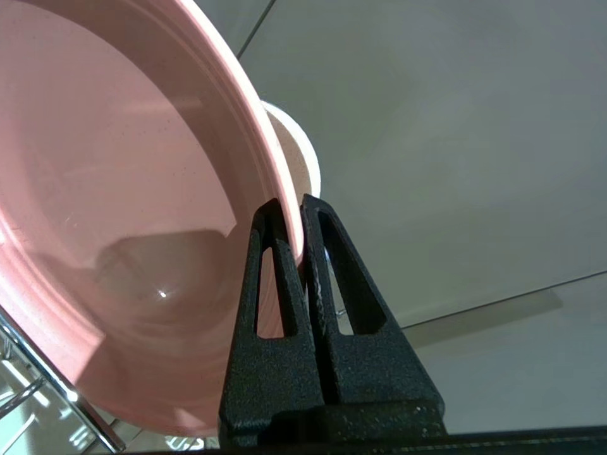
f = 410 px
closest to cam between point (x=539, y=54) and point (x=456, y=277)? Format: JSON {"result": "point (x=539, y=54)"}
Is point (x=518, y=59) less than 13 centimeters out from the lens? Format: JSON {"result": false}
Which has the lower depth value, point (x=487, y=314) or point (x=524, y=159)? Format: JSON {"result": "point (x=524, y=159)"}
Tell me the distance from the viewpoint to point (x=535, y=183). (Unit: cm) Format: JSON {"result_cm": 31.7}
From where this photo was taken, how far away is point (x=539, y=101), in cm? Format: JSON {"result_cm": 28.3}
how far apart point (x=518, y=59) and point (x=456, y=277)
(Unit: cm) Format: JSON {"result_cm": 20.3}
